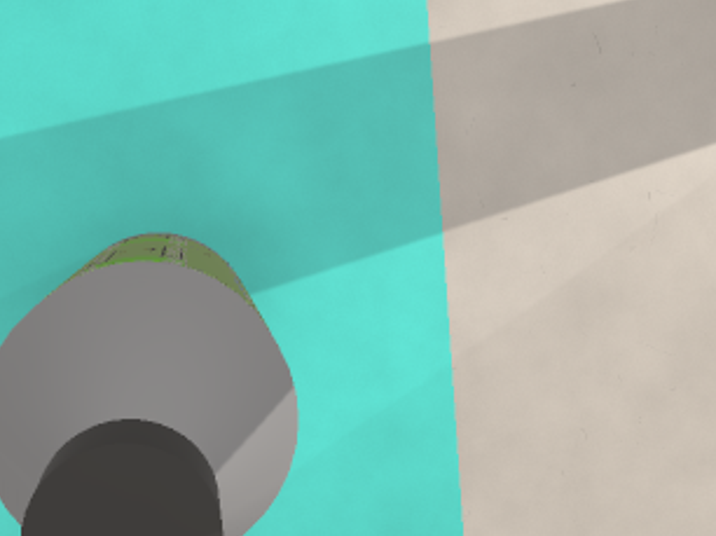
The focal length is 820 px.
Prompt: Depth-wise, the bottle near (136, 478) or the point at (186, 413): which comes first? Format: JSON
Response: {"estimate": "bottle near (136, 478)"}

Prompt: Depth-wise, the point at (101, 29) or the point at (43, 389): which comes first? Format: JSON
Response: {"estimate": "point at (43, 389)"}

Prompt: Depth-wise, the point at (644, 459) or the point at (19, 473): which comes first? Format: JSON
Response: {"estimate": "point at (19, 473)"}

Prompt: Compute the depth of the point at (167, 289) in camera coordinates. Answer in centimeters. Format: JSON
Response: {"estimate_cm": 17.0}

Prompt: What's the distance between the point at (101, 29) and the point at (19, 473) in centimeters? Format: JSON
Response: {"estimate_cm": 19.3}

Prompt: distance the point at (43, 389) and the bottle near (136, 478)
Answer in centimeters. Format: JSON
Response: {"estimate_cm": 4.2}

